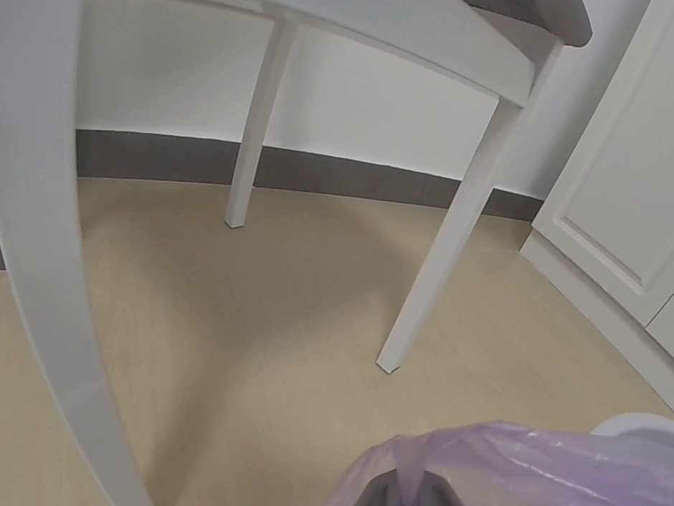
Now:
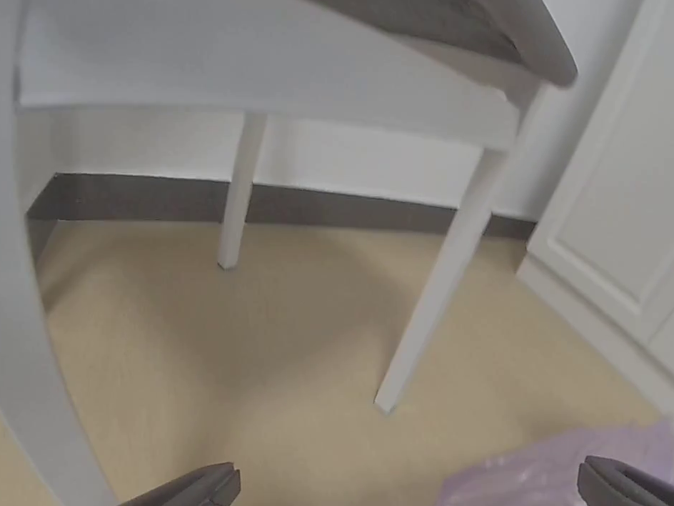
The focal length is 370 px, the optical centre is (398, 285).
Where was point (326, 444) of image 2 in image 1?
[327, 399]
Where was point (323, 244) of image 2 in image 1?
[330, 210]
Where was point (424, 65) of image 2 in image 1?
[450, 2]
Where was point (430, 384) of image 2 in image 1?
[432, 349]
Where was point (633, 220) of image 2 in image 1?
[639, 201]
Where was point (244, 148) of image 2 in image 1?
[256, 109]
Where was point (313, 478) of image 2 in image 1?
[313, 431]
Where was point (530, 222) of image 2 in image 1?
[536, 200]
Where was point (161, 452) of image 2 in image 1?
[162, 400]
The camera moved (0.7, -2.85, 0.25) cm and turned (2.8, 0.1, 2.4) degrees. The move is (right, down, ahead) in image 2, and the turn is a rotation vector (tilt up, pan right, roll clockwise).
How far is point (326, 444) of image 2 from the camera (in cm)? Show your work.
Match in image 1: (327, 399)
Lens distortion: too large to triangulate
Depth by eye ~ 40.2 cm
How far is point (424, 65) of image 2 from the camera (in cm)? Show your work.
Match in image 1: (450, 2)
Lens distortion: too large to triangulate
Depth by eye ~ 15.2 cm
